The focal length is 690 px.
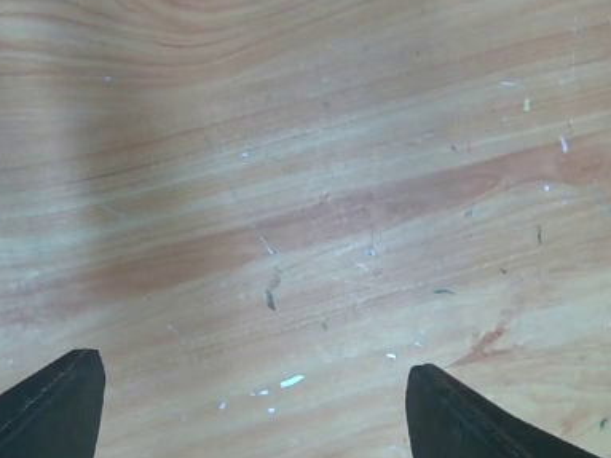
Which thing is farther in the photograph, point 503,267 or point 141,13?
point 503,267

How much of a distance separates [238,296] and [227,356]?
2.3 cm

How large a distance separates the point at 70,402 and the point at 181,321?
0.380 feet

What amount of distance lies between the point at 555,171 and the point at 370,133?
2.81 inches

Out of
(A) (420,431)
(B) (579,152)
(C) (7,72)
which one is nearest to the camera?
(A) (420,431)

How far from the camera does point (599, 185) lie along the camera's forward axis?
0.859 ft

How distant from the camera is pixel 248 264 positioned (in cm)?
23.7

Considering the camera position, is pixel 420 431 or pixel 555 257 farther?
pixel 555 257

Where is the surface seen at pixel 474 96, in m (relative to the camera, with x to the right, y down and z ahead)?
(0.057, -0.045, 0.245)

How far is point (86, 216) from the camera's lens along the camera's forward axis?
22.2 cm

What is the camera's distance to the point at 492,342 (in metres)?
0.264

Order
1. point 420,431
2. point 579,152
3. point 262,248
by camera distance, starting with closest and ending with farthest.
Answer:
point 420,431
point 262,248
point 579,152

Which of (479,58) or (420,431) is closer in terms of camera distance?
(420,431)

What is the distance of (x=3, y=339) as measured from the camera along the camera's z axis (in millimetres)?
223

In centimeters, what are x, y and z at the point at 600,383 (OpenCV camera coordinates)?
(11.7, 6.2, 27.8)

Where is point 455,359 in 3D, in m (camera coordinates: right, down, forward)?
(0.056, 0.050, 0.262)

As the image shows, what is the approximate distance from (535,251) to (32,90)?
0.603 ft

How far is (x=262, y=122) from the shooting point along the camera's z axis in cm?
23.0

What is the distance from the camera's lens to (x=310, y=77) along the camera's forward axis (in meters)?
0.231

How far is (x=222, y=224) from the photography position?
0.765ft

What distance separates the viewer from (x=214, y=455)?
24.7 centimetres

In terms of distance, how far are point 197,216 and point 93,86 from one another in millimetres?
52

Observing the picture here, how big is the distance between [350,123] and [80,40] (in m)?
0.090
